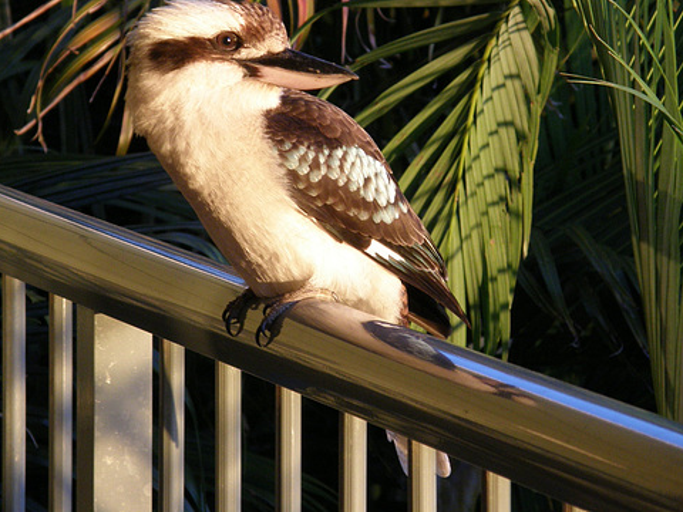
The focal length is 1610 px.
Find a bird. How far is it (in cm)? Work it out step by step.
Location: (279, 169)
Opposite edges: (151, 12), (446, 472)
Apparent size = sqrt((446 - 151)^2 + (472 - 12)^2) = 546 px
True size ≈ 37.0 cm
Distance from the camera = focal length * true size / apparent size = 1610 * 37.0 / 546 = 109.1 cm
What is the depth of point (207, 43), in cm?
107.5
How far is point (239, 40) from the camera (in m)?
1.07
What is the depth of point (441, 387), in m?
0.75
